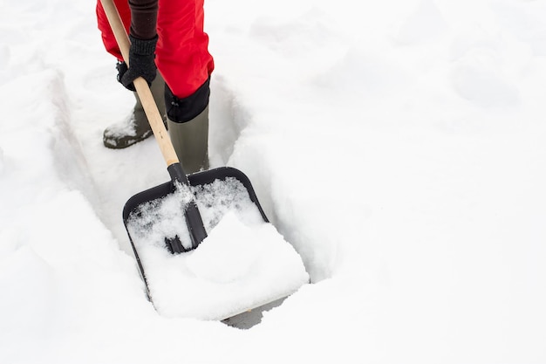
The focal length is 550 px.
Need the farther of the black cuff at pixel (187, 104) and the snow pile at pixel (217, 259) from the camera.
black cuff

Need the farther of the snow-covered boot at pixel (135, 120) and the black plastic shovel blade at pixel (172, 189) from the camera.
snow-covered boot

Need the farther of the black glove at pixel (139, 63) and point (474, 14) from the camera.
point (474, 14)

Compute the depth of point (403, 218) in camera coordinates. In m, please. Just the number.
1.234

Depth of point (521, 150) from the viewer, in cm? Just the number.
137.5

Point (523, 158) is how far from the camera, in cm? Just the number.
135.6

